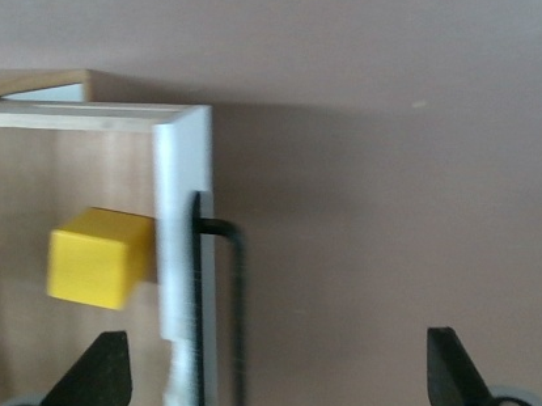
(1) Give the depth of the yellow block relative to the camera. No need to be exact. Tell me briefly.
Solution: Approximately 13 inches.
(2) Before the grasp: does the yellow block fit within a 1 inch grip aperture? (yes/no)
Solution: no
